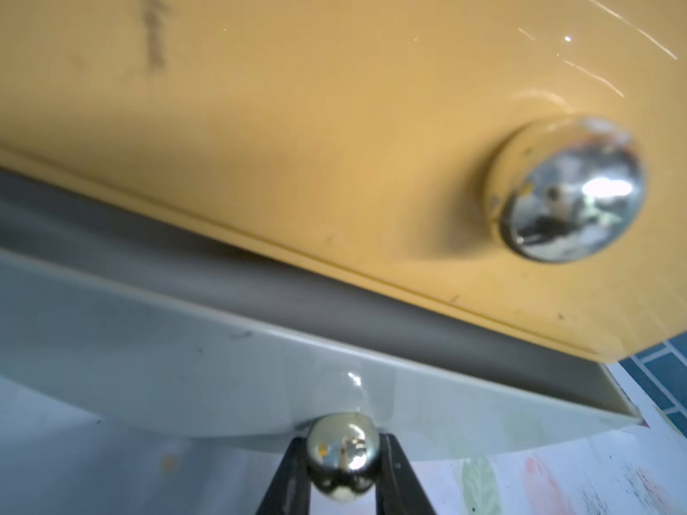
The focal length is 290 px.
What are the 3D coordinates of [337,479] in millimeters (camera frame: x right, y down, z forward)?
(-2, 57, 76)

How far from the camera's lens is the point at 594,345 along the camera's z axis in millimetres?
100

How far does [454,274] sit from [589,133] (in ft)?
0.113

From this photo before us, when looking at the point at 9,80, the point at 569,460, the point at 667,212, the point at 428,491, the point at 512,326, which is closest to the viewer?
the point at 9,80

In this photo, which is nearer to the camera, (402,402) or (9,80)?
(9,80)

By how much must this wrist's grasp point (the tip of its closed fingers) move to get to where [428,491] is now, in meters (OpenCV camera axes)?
(0.044, 0.058, 0.052)

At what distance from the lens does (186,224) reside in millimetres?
56

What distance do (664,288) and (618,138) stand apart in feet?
0.223

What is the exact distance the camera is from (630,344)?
0.336ft

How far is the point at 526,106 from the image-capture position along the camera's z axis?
4.9 cm

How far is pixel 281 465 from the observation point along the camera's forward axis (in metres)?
0.075

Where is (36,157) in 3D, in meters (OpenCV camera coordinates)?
(-0.050, -0.015, 0.048)

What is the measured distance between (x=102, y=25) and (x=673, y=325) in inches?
6.34

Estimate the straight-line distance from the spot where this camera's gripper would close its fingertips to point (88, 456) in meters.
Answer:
0.090

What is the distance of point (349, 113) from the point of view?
0.156 ft

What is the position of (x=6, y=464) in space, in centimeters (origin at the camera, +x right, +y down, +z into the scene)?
(-10.7, 6.1, 8.8)

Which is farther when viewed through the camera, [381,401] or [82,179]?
[381,401]

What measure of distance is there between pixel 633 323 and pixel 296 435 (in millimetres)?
115

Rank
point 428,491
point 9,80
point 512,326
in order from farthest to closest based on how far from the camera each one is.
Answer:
point 428,491 → point 512,326 → point 9,80

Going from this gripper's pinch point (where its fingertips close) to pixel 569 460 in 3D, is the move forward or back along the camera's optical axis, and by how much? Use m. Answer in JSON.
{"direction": "forward", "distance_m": 0.124}

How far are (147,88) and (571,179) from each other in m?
0.065

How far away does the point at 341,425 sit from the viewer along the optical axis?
81 millimetres

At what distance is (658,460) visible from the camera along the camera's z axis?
11.15 inches

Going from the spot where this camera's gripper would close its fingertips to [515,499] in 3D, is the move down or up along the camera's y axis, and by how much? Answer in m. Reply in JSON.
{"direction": "down", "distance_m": 0.082}

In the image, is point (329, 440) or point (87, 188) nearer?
point (87, 188)

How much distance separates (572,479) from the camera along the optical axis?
0.667ft
